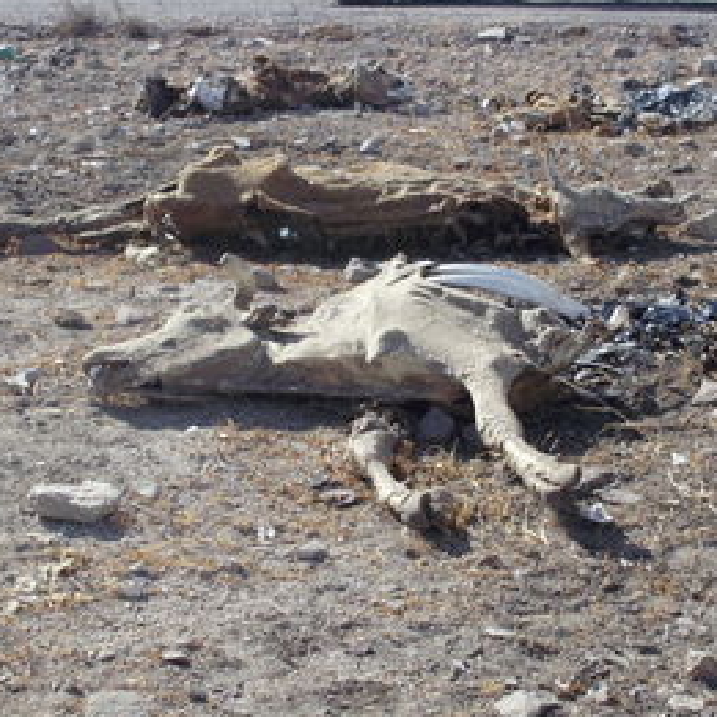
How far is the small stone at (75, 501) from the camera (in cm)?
444.5
